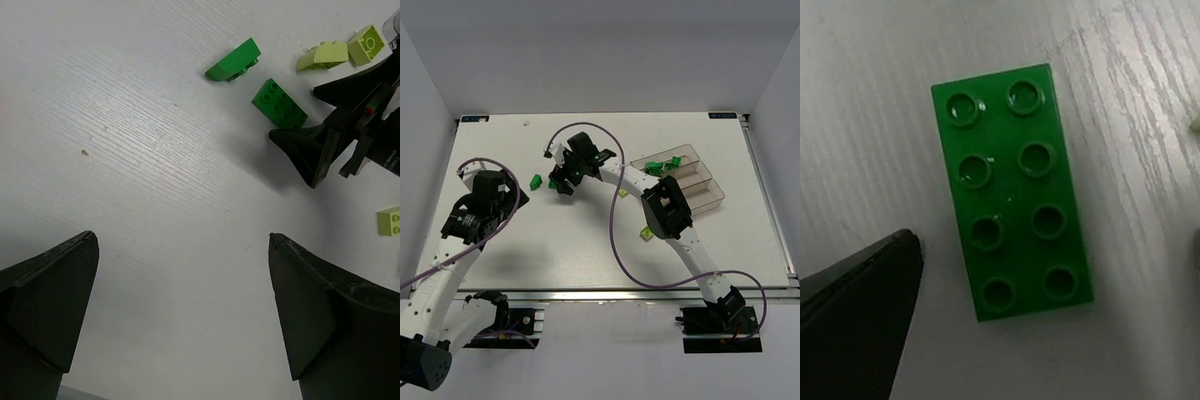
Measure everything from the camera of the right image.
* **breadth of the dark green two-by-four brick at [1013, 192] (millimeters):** 31
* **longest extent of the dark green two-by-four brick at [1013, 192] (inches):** 2.5
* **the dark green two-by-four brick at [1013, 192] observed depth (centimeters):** 14.0
